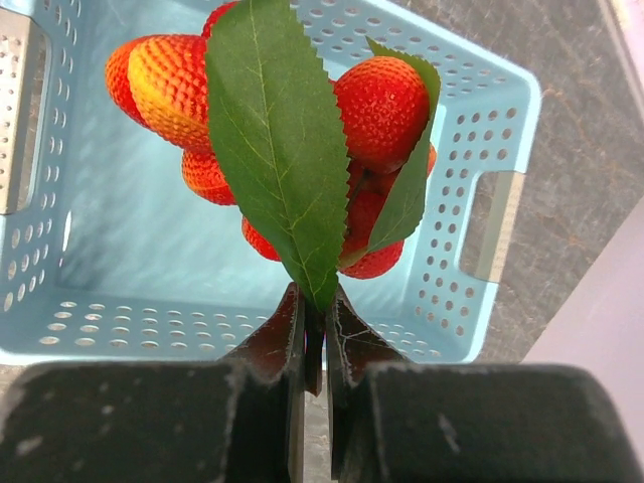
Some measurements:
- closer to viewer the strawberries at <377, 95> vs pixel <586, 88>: the strawberries at <377, 95>
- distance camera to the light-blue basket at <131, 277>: 10.2 inches
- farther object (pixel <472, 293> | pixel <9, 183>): pixel <472, 293>
